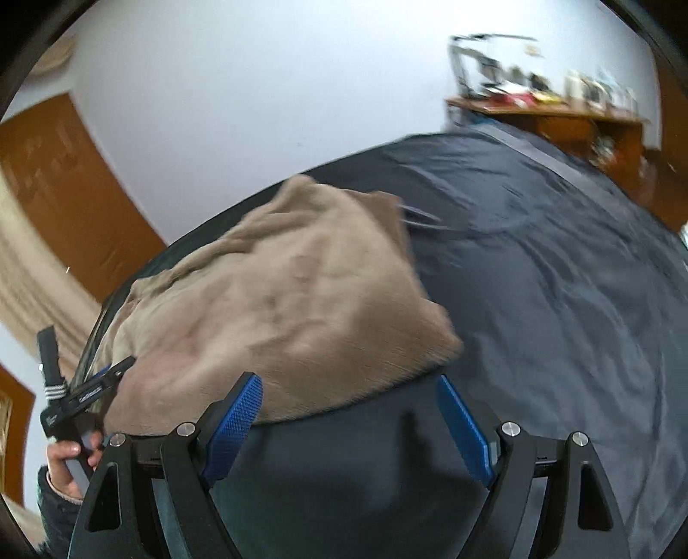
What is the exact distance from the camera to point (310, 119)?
51.08 inches

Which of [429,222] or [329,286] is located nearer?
[329,286]

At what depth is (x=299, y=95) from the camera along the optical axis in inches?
46.26

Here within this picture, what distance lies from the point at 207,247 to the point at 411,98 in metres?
1.574

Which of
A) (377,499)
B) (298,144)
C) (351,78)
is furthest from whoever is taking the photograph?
(298,144)

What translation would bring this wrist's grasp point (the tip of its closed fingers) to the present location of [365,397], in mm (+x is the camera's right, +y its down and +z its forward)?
(11, 29, 49)

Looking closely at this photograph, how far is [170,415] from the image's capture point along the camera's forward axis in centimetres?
17.5

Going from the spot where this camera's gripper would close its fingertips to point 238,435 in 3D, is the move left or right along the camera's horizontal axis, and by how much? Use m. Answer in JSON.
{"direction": "left", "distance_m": 0.042}

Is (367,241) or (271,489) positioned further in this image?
(367,241)

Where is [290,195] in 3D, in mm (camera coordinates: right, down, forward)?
(-77, -144, 330)

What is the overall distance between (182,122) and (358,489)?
190.9cm

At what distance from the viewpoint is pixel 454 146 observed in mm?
392

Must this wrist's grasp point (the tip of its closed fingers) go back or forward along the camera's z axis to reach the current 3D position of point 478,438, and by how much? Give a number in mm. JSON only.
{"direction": "back", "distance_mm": 62}

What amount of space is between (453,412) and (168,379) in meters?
0.233

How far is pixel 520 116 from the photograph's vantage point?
0.933m

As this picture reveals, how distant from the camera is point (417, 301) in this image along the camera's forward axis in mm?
167

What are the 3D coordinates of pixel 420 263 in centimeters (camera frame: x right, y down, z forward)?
(6.7, -3.6, 24.0)

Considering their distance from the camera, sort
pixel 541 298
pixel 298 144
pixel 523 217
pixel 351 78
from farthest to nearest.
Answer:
1. pixel 298 144
2. pixel 351 78
3. pixel 523 217
4. pixel 541 298

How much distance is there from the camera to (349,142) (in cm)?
143.4

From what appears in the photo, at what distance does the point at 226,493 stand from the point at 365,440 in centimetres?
12.1

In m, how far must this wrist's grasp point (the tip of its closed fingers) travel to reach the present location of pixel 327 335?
0.049

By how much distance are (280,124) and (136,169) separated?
1102 mm

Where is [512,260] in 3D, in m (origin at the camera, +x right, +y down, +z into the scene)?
(0.146, -0.038, 0.204)

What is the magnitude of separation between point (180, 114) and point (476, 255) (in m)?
1.839

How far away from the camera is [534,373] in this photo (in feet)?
0.473

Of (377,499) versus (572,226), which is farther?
(572,226)

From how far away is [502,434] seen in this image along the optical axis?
0.066 meters
